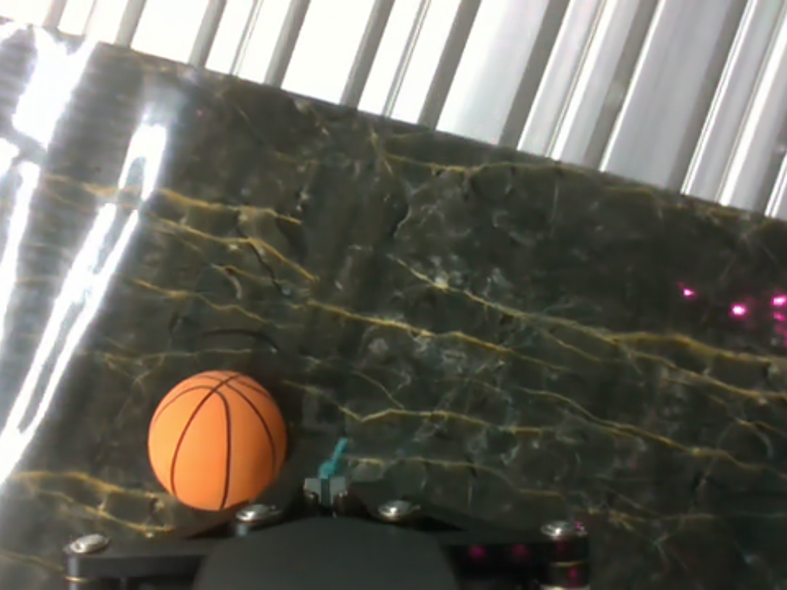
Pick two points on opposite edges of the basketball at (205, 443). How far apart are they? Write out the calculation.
Real size ≈ 5.7 cm
Opposite edges: (153, 465), (279, 414)
Apparent size = √((279 - 153)² + (465 - 414)²) = 136 px
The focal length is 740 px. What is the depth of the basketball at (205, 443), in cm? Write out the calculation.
Depth = focal length × real size / apparent size = 740 × 5.7 / 136 = 31.0 cm
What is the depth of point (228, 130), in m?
0.367
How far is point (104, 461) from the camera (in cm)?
36.8
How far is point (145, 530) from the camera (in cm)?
36.5
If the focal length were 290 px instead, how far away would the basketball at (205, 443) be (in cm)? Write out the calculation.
Depth = focal length × real size / apparent size = 290 × 5.7 / 136 = 12.2 cm
